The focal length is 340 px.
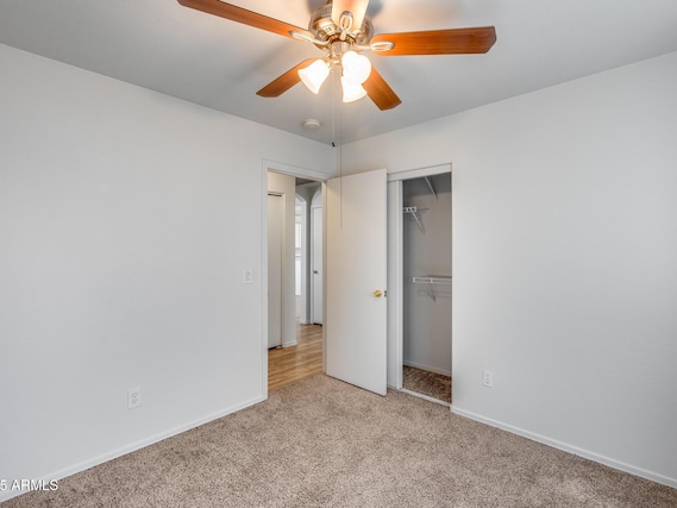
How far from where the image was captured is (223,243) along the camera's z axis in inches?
108

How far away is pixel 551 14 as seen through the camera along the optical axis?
152 centimetres

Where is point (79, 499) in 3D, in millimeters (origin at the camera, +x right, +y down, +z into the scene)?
(-1348, 1279, 1861)

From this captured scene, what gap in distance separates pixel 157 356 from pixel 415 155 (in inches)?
99.1

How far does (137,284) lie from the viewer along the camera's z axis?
233 centimetres

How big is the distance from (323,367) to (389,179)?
209cm

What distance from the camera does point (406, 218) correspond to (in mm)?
3890

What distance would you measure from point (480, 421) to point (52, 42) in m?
3.53

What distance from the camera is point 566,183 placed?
2157 millimetres

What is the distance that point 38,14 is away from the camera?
1.65m

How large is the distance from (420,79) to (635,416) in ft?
7.83

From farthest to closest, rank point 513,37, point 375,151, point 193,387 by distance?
point 375,151 → point 193,387 → point 513,37

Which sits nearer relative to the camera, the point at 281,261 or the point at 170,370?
the point at 170,370

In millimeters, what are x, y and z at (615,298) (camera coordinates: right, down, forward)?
(1663, 264, 1980)

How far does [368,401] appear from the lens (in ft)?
9.59

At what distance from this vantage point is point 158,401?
7.91 feet

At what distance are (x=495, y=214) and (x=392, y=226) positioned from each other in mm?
977

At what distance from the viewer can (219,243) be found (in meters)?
2.72

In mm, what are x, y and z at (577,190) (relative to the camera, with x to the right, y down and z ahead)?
(1525, -401, 2116)

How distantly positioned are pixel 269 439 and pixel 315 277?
140 inches

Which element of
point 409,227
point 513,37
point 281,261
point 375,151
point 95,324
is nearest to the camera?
point 513,37

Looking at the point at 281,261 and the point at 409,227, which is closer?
the point at 409,227
